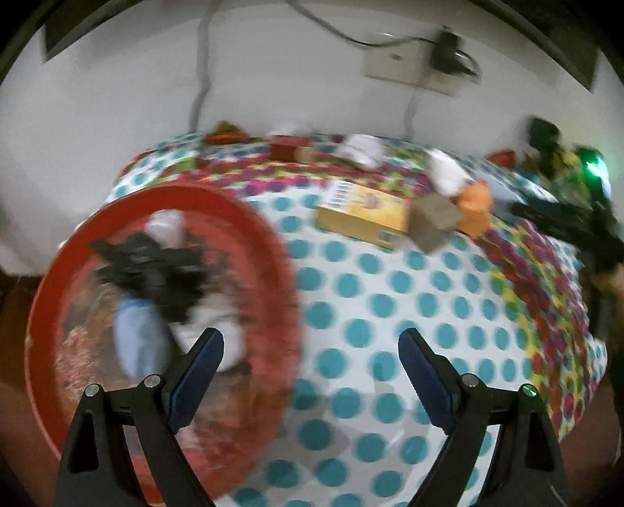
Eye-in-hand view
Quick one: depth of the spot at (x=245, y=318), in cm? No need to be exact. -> I'd say 19 centimetres.
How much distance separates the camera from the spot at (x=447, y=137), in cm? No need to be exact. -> That's 36 centimetres.
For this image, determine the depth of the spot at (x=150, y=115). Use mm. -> The spot at (x=150, y=115) sits about 302 millimetres away.
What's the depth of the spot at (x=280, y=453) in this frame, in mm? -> The depth is 131 millimetres.
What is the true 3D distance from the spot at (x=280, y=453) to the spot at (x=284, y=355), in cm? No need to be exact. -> About 8 centimetres apart.
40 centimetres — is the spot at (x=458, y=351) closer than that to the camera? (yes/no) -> yes
